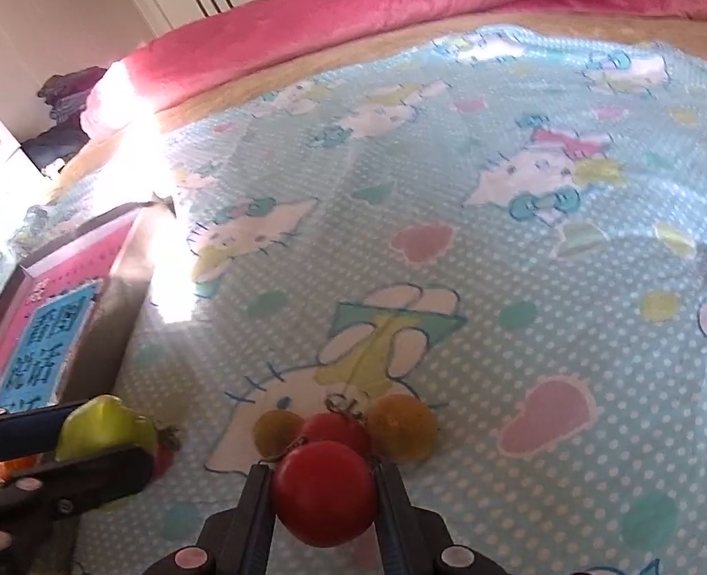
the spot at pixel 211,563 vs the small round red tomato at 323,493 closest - the spot at pixel 211,563
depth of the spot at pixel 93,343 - 225 mm
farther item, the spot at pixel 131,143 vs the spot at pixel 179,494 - the spot at pixel 131,143
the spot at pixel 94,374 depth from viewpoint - 220 mm
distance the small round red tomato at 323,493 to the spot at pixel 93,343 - 202 mm
